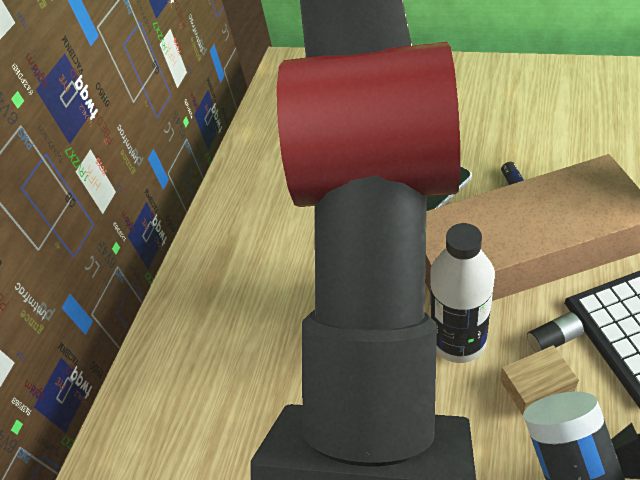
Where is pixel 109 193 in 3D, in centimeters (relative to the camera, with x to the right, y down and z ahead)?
(-26.6, -5.9, 78.6)

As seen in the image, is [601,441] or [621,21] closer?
[601,441]

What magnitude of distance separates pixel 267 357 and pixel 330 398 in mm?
480

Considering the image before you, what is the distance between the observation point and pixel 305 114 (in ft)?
0.667

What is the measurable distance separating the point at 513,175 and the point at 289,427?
60.3cm

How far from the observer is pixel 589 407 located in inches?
18.22

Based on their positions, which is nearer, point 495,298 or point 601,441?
point 601,441

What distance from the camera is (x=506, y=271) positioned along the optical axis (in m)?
0.651

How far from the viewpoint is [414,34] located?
3.330ft

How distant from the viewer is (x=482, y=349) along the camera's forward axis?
2.124ft

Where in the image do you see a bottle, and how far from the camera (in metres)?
(461, 295), 0.554 metres

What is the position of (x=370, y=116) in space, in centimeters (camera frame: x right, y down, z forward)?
(1.6, -4.0, 20.1)

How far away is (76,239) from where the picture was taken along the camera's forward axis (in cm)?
73.4

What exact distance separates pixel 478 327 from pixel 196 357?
0.313 m

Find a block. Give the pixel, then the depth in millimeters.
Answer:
(538, 377), 599 millimeters

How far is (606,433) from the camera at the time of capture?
18.26 inches

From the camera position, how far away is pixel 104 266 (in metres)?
0.793

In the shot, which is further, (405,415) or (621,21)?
(621,21)

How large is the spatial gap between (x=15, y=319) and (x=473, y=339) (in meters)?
0.473
